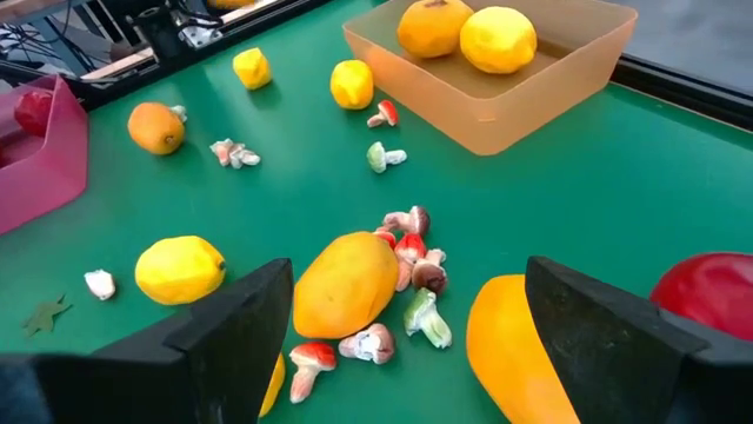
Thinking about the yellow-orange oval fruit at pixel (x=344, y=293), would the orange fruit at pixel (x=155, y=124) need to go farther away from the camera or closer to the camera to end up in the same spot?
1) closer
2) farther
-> 1
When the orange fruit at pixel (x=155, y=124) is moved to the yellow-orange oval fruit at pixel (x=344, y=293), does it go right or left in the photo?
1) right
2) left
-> 1
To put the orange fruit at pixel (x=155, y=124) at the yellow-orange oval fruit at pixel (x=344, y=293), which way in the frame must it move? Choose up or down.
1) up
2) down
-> 2
